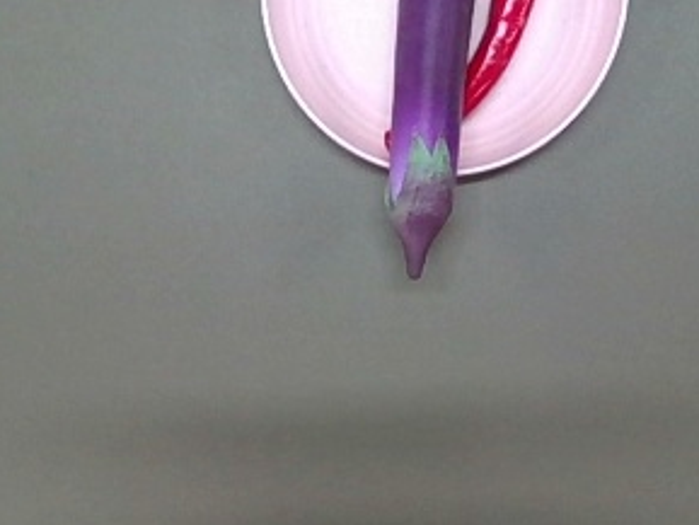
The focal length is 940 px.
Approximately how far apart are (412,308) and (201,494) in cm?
17.2

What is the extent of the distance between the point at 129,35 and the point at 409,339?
239 millimetres

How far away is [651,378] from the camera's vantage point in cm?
54.0

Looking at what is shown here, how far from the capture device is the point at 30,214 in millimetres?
564

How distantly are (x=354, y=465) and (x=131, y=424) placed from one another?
0.451 ft

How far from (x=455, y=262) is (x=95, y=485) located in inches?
10.17

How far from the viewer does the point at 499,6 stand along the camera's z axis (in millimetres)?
512

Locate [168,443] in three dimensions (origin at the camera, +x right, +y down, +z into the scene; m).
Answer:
(-0.110, 0.111, 0.565)

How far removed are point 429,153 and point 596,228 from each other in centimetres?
12.1

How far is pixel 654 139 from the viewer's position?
21.06 inches

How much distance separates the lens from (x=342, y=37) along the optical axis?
54.0 cm

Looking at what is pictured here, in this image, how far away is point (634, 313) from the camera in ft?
1.770

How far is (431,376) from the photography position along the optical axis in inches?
21.66

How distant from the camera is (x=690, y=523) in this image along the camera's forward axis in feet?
1.777

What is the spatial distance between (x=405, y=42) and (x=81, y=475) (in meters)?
0.321

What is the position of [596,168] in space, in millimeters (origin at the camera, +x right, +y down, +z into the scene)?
(141, -53, 538)

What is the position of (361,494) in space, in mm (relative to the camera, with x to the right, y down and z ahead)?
(7, 141, 557)

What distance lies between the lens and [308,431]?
55.7 cm
